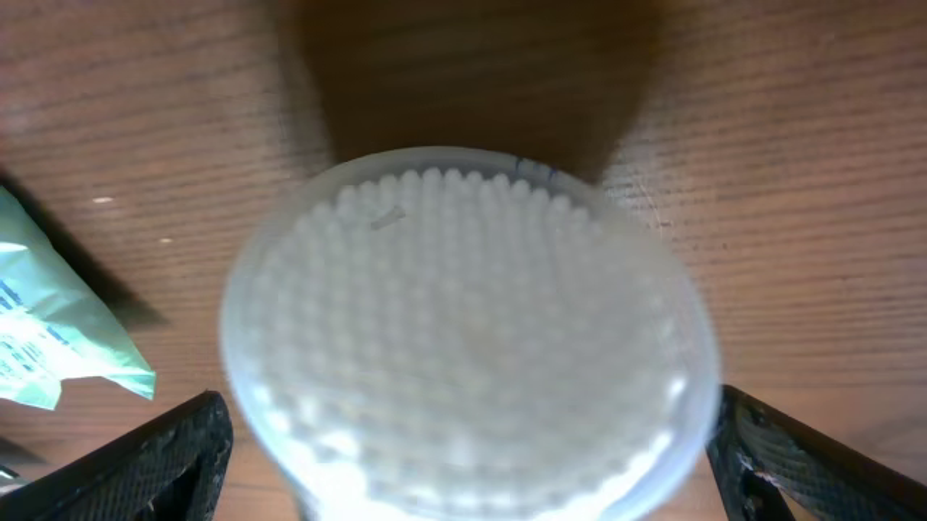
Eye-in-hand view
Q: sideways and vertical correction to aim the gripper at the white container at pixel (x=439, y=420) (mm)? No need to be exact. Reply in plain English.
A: Roughly 3 mm to the left and 19 mm up.
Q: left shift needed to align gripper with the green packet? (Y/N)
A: Y
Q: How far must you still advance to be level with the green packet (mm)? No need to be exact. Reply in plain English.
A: Still 40 mm.
